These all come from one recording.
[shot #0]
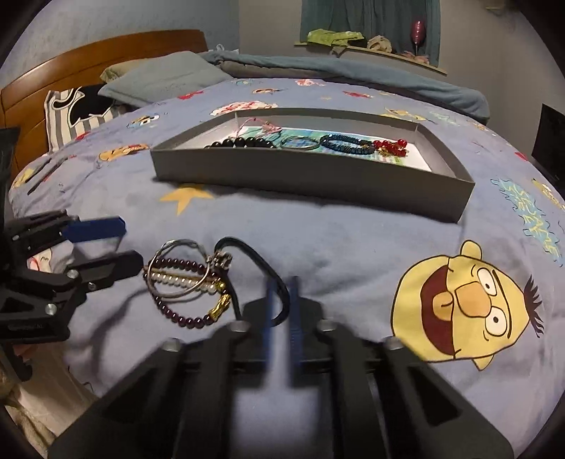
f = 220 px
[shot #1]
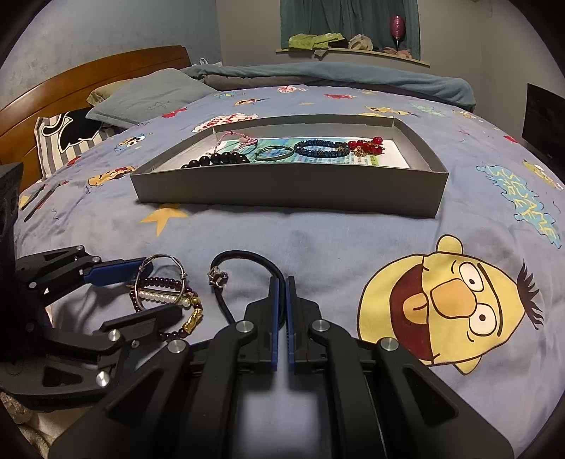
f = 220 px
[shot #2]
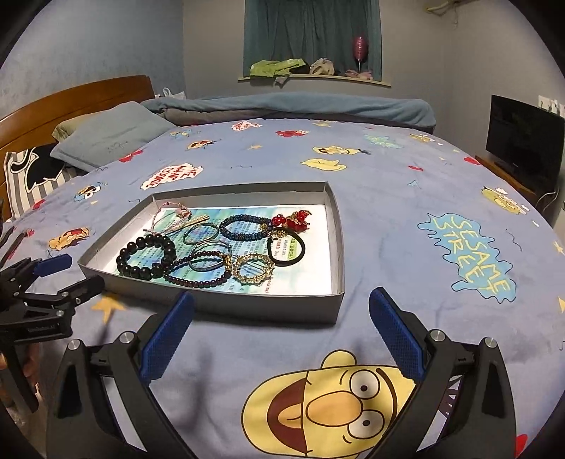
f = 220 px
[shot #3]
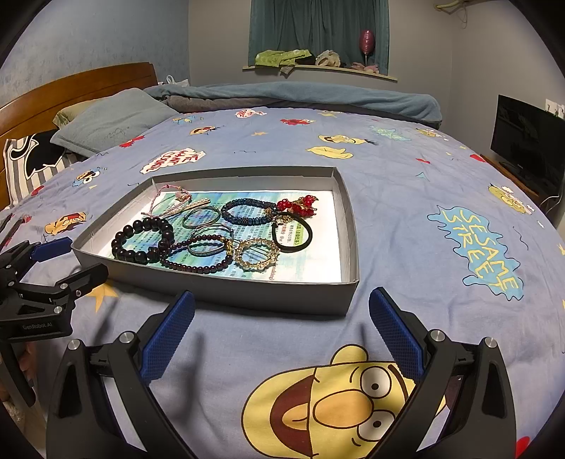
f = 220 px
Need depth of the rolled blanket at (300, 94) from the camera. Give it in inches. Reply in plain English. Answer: Depth: 39.4 inches.
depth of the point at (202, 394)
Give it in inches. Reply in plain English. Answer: Around 4.1 inches.
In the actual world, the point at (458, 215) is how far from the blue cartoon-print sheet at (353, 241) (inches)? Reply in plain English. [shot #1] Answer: Just about 3.4 inches.
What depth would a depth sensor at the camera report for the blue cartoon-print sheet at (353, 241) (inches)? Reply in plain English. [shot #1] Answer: I'd estimate 5.0 inches.
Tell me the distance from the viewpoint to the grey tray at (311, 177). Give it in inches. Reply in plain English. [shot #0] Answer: 5.8 inches or so.
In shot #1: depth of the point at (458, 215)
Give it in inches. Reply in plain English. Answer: Close to 4.6 inches.
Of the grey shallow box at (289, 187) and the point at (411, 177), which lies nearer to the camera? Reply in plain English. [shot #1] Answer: the point at (411, 177)
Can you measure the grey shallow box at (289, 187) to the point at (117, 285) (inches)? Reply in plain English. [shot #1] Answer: ~6.5 inches
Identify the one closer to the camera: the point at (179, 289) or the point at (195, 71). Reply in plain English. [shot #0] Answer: That would be the point at (179, 289).
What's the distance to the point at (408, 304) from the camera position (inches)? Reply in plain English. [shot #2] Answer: It's 6.1 inches away.
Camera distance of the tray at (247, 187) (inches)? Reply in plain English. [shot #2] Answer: Depth: 11.9 inches.
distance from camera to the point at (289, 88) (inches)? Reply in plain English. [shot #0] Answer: Its depth is about 27.9 inches.
